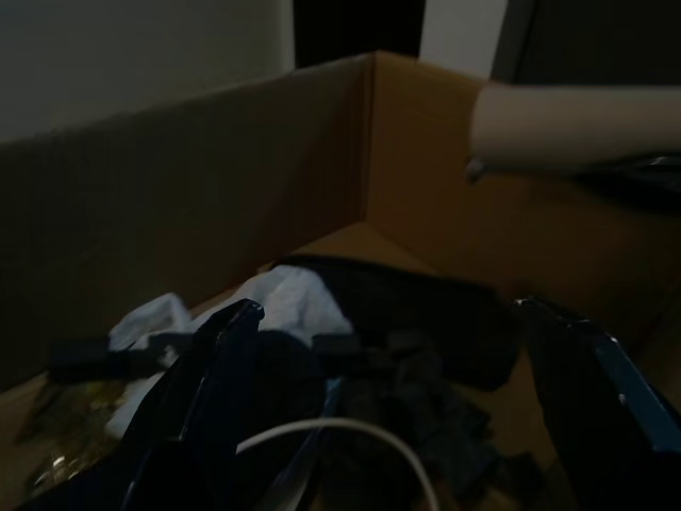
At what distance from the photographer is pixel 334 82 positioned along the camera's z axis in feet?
1.40

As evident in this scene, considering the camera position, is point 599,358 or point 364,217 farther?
point 364,217

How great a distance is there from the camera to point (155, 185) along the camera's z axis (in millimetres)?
349

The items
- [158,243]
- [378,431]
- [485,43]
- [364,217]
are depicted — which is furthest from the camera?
[485,43]

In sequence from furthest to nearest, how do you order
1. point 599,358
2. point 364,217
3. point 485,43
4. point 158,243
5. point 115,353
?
point 485,43 > point 364,217 > point 158,243 > point 115,353 > point 599,358

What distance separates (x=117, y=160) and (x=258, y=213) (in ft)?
0.49

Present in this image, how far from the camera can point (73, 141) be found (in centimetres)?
29.2

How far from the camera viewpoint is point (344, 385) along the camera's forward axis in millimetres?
301

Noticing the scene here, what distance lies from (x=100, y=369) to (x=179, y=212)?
0.472ft

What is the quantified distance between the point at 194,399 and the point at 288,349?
22.8 centimetres

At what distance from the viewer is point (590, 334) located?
0.08 meters

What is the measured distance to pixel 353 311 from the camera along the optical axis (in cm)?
38.7

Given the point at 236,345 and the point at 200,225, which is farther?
the point at 200,225

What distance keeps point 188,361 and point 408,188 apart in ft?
1.41

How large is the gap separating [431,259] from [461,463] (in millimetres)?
274

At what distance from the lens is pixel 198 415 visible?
68 mm

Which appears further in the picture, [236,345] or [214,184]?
[214,184]

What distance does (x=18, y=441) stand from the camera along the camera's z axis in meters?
0.31

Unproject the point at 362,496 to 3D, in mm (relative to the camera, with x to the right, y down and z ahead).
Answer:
(8, 148, 254)

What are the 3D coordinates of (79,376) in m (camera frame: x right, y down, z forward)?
(-0.194, 0.091, 0.302)

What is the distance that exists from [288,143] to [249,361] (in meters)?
0.35

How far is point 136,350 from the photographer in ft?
1.02

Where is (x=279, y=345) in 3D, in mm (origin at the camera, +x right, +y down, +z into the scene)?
(-48, 65, 293)
